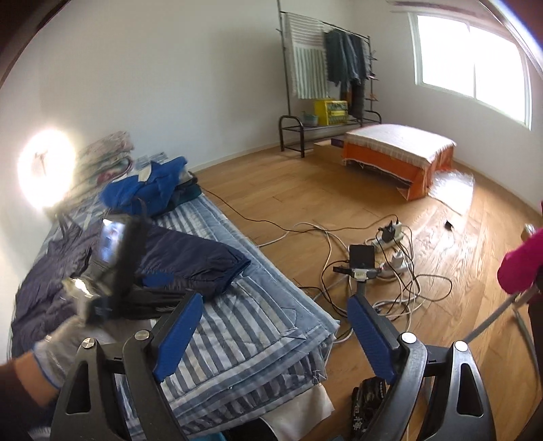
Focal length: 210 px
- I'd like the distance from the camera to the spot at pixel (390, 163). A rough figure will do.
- Approximately 1.2 metres.
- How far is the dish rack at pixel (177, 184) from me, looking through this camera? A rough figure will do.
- Not in view.
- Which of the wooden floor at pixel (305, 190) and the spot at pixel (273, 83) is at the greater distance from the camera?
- The spot at pixel (273, 83).
